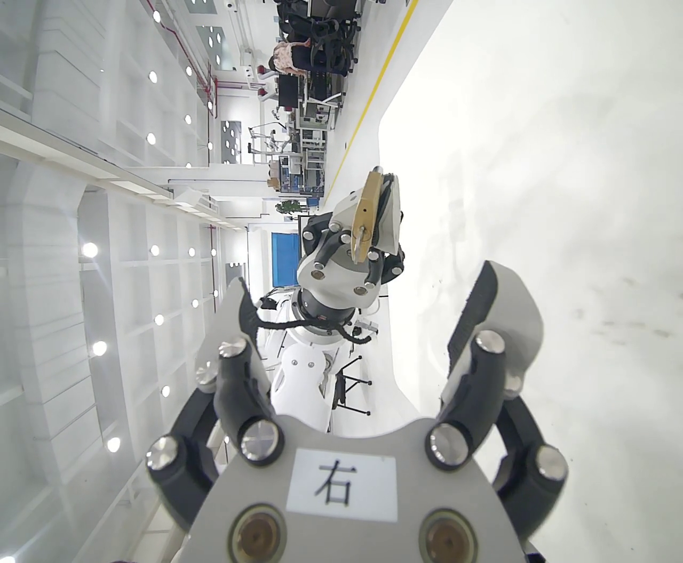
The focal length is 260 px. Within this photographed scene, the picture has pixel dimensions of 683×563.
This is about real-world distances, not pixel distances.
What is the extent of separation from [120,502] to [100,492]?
0.44 metres

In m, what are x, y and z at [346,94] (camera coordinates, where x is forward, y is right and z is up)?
(3.682, 0.040, 2.523)

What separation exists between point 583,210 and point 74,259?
4031 millimetres

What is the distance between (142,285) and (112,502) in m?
2.88

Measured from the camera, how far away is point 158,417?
385.6cm

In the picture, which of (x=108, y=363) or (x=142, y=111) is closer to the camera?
(x=108, y=363)

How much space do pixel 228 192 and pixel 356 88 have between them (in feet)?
9.06

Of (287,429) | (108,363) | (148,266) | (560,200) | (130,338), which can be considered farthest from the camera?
(148,266)

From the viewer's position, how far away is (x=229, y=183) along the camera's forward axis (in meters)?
4.46

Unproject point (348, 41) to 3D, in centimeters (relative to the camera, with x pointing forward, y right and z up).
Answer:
(305.6, 5.7, 279.1)

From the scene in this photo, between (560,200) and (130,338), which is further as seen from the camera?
(130,338)

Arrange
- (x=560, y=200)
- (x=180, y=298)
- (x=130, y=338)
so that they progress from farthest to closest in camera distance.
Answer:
(x=180, y=298), (x=130, y=338), (x=560, y=200)

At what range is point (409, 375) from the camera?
1.563 feet

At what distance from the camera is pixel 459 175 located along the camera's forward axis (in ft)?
0.92

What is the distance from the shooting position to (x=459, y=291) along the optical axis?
30.2cm

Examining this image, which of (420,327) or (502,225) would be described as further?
(420,327)

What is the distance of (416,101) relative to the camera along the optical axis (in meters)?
0.35

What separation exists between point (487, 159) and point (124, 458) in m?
4.99

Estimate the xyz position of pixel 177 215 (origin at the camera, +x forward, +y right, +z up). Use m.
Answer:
(4.840, -3.234, 1.003)

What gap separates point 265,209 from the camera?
18.934 feet

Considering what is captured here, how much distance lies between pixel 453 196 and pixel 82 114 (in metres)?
4.19

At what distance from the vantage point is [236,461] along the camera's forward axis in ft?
0.18

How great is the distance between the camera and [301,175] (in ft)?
17.68
